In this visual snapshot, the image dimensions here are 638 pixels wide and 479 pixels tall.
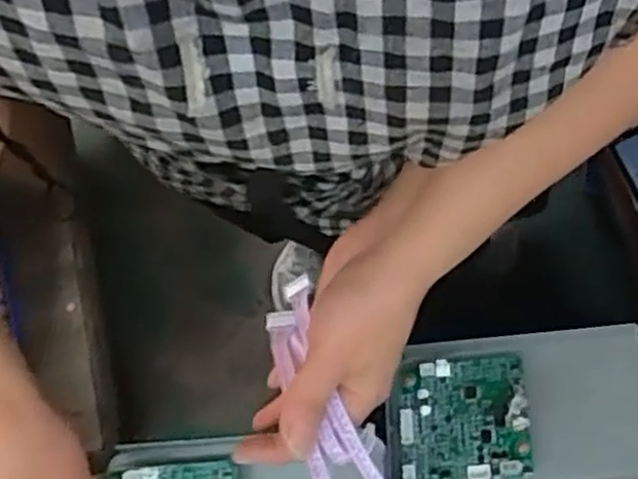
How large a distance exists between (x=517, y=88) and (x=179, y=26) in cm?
11.6

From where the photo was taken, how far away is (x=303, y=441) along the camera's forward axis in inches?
14.26

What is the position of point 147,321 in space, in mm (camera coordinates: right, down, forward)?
(-262, 128, 1293)

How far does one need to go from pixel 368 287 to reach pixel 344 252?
30 mm

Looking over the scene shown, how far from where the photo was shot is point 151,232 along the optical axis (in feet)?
4.436

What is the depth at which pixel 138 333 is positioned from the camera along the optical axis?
1.284 metres

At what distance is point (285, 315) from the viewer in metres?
0.444

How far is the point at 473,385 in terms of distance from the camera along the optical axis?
412 mm

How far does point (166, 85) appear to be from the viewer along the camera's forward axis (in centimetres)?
25.9

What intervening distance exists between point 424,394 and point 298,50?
0.232 meters

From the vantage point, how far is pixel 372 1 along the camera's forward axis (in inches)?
8.95

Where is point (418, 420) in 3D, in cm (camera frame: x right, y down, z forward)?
(5.8, 10.0, 41.3)

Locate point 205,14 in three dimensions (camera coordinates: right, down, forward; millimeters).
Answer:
(-34, -73, 248)

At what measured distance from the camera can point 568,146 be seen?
33.5 centimetres

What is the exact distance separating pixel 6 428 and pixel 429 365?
20.3 centimetres

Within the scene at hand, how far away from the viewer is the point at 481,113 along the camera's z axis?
0.262 meters
